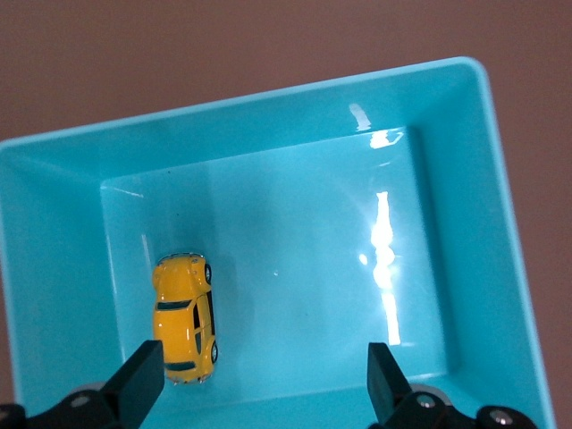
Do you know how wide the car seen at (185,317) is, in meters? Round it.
0.05m
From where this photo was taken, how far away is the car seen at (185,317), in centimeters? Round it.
27cm
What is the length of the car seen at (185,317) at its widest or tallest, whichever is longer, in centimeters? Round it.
11cm
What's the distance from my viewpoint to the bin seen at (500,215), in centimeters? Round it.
22cm
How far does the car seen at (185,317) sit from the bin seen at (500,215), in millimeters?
237mm
